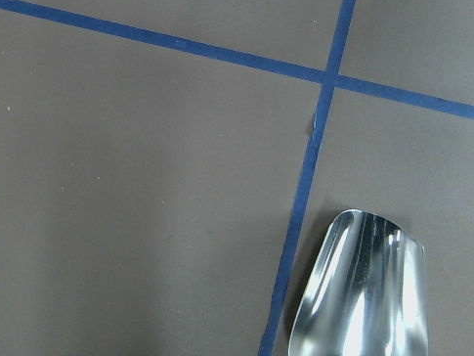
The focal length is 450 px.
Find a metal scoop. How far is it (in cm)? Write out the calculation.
Location: (366, 294)
Endpoints: (308, 283), (425, 283)
Span in the image = 425 − 308 = 117 px
Real span ≈ 8.6 cm
Distance from the camera = focal length × real span / span in the image = 450 × 8.6 / 117 = 33.1 cm
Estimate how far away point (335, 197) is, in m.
0.350
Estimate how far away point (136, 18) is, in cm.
35.7
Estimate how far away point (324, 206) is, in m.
0.350
